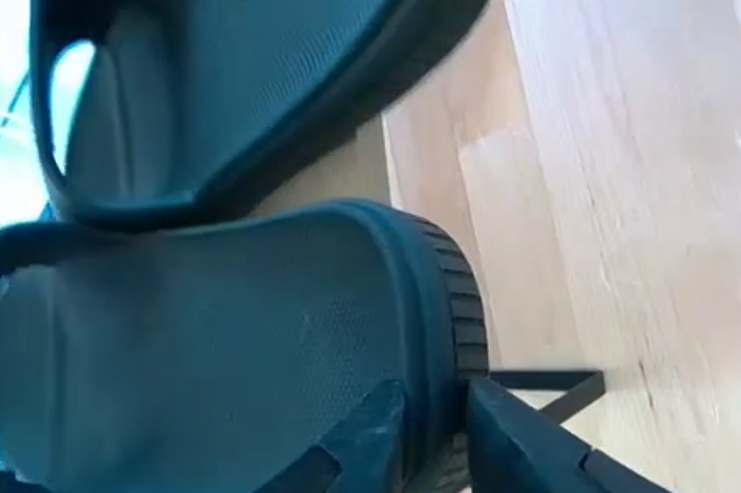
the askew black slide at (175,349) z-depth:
7in
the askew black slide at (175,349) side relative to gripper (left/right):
Left
